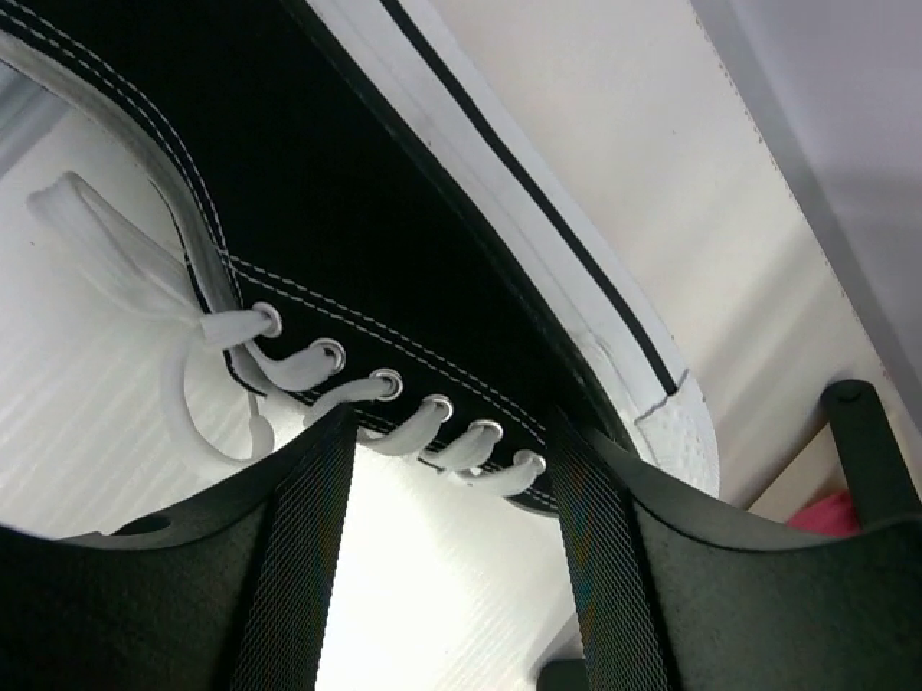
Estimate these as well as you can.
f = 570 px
- What direction, left or right, puts the gripper in line with the black sneaker? Reply in plain English.
- Measured against the claw, the black sneaker lies left.
- find the forward offset of the black sneaker from the fingertips along the gripper's axis
Reply in plain English.
- Looking down the gripper's axis, the fingertips are behind the black sneaker by 1.4 cm.
